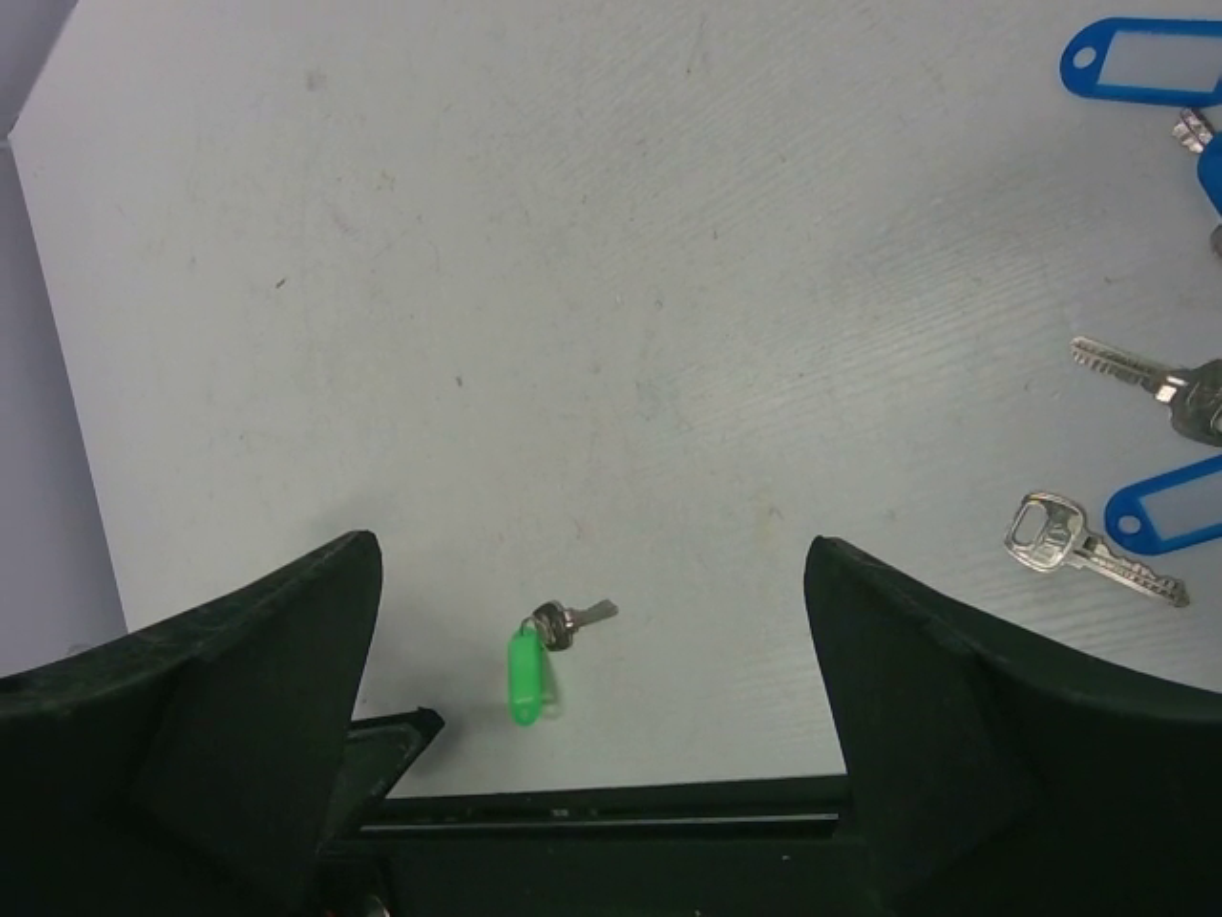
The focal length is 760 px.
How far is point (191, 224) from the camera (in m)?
0.568
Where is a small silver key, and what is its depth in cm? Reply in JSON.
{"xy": [1062, 543], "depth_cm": 24.2}
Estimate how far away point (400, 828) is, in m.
0.477
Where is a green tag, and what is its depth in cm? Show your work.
Position in the image: (524, 644)
Edge pixels: (526, 627), (526, 725)
Span in the image = 725 - 627 = 98 px
Real span ≈ 4.8 cm
Distance from the camera = focal length · real span / span in the image = 760 · 4.8 / 98 = 37.2 cm
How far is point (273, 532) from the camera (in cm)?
53.3
